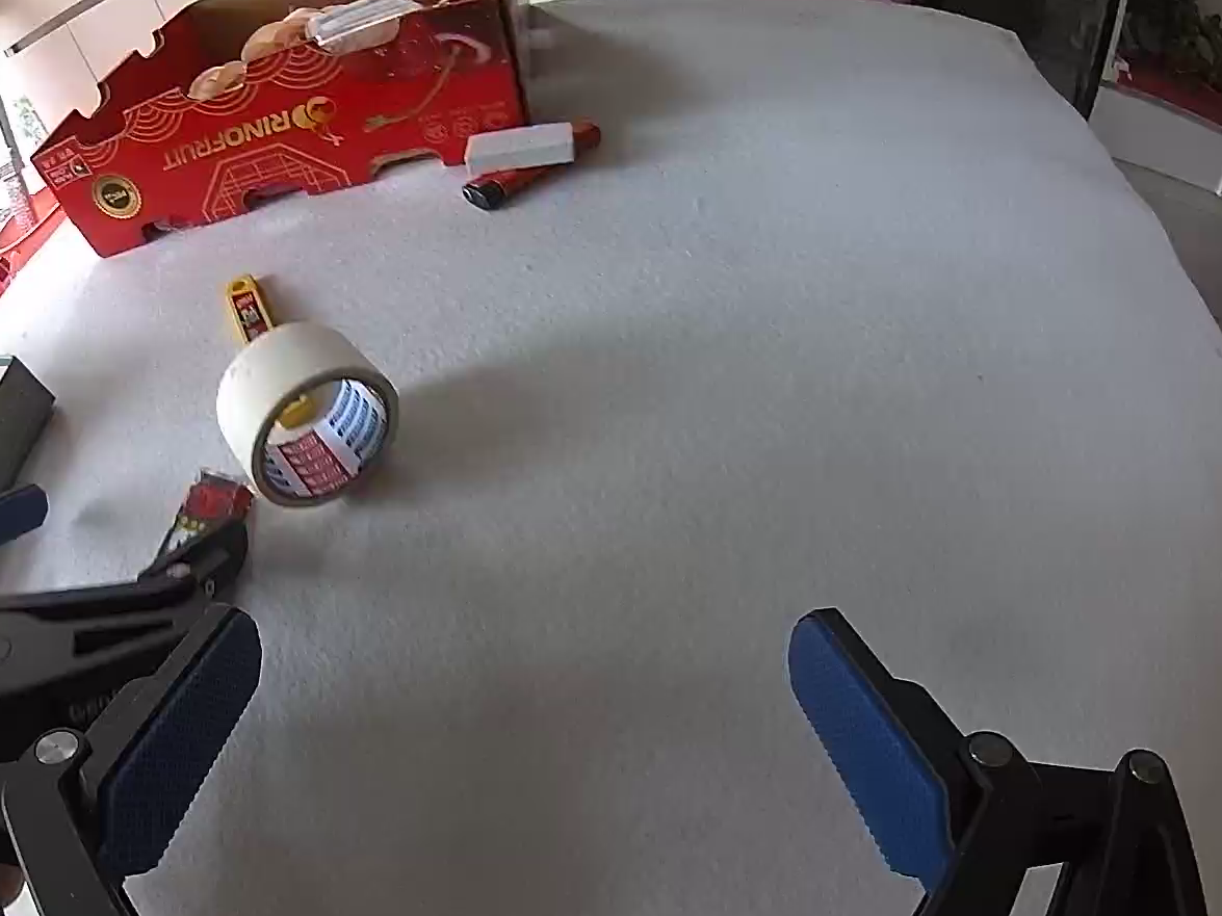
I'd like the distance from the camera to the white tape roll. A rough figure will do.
8 inches

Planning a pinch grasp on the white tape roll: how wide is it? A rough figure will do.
2 inches

